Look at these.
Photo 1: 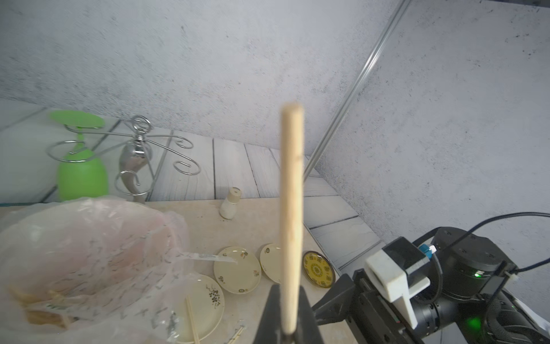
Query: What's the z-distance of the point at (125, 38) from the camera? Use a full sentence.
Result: The point at (125, 38) appears at a camera distance of 40.1 centimeters.
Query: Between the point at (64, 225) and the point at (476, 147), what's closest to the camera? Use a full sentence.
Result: Between the point at (64, 225) and the point at (476, 147), the one closer to the camera is the point at (64, 225).
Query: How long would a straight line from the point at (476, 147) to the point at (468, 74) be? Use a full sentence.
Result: In the real scene, the point at (476, 147) and the point at (468, 74) are separated by 20.9 centimeters, point to point.
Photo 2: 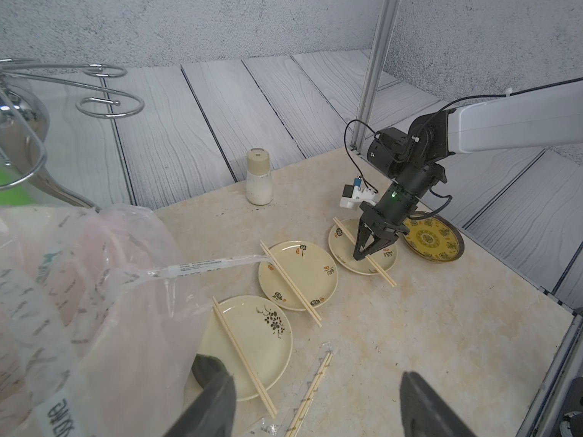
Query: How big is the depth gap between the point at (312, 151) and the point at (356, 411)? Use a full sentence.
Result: The depth gap between the point at (356, 411) and the farther point at (312, 151) is 45.1 centimeters.
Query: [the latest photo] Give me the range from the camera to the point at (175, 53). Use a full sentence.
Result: The range from the camera to the point at (175, 53) is 47.8 centimeters.
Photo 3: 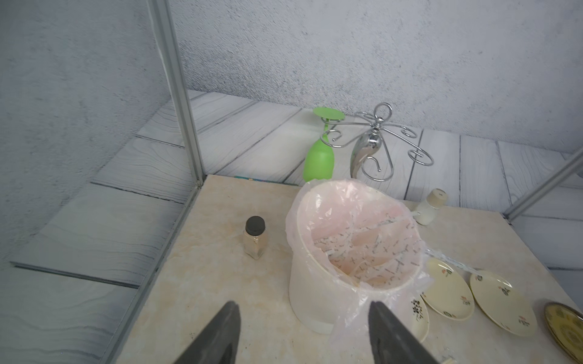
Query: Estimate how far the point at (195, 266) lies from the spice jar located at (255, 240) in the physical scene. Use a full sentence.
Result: A straight line from the spice jar located at (255, 240) to the point at (195, 266) would be 15.5 centimeters long.
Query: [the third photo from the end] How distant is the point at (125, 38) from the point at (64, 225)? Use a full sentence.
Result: Going straight from the point at (64, 225) to the point at (125, 38) covers 36.3 centimeters.
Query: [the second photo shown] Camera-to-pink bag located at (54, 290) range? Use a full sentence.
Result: The z-distance from the camera to the pink bag located at (54, 290) is 18.6 centimeters.
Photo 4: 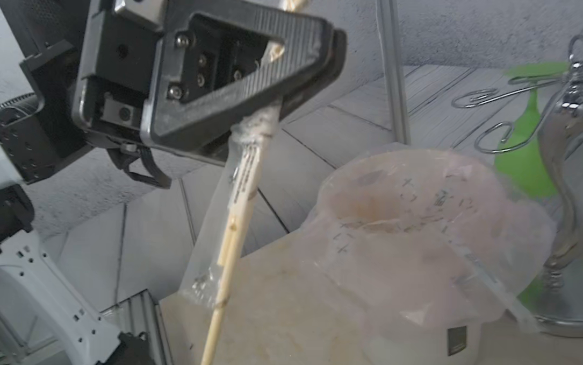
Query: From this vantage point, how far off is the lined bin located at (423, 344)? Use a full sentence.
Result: In this image, the depth of the lined bin located at (423, 344) is roughly 46.0 centimeters.
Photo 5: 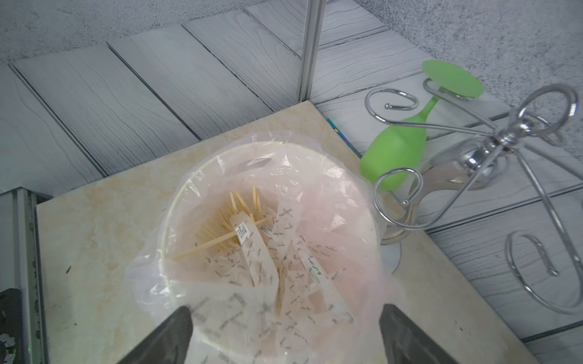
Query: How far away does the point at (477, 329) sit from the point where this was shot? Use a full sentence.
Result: The z-distance from the camera to the point at (477, 329) is 37.8 centimeters.
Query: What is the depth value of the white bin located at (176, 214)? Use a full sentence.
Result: The camera sees the white bin located at (176, 214) at a depth of 18.3 centimeters.
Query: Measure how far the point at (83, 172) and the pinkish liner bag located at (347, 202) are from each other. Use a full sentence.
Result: The distance of the point at (83, 172) from the pinkish liner bag located at (347, 202) is about 57.8 centimeters.
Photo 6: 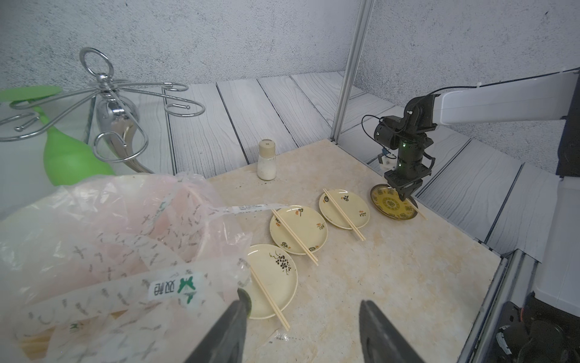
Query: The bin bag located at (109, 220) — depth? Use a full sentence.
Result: In this image, the depth of the bin bag located at (109, 220) is roughly 23.1 centimeters.
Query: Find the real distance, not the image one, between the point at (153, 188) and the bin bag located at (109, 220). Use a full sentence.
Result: Going straight from the point at (153, 188) to the bin bag located at (109, 220) covers 5.4 centimeters.
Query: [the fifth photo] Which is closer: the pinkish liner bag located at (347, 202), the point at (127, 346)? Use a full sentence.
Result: In the depth comparison of the pinkish liner bag located at (347, 202) and the point at (127, 346), the closer one is the pinkish liner bag located at (347, 202).
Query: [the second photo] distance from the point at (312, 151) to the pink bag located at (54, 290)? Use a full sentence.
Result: Taking depth into account, the point at (312, 151) and the pink bag located at (54, 290) are 68.7 centimeters apart.
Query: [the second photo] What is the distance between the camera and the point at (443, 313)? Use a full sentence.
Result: Looking through the camera, the point at (443, 313) is about 45.1 centimeters away.
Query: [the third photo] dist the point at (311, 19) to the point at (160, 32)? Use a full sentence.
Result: The estimated distance from the point at (160, 32) to the point at (311, 19) is 30.5 centimeters.
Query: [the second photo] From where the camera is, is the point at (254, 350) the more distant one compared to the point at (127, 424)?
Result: yes
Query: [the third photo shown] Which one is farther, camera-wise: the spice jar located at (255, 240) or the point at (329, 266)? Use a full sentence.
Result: Of the spice jar located at (255, 240) and the point at (329, 266), the camera is farther from the spice jar located at (255, 240).
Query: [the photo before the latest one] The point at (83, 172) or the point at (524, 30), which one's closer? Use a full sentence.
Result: Between the point at (524, 30) and the point at (83, 172), the one that comes first in depth is the point at (524, 30).
